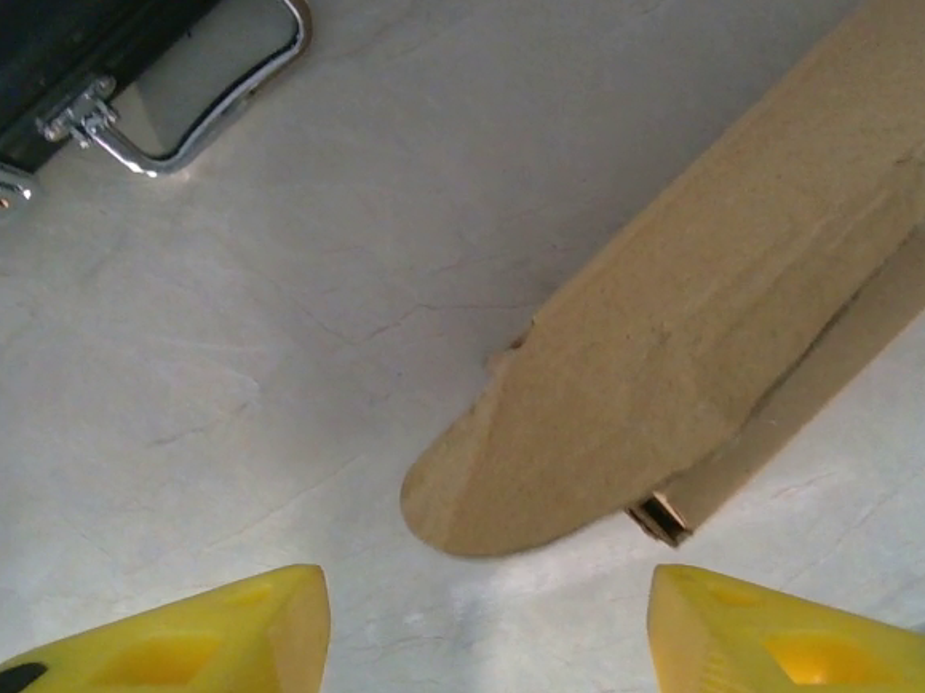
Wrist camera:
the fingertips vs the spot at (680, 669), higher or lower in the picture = Higher
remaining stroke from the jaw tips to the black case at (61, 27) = 18.0 cm
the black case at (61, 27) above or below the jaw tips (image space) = Above
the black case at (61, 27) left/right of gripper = Left
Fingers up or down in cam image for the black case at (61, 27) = Up
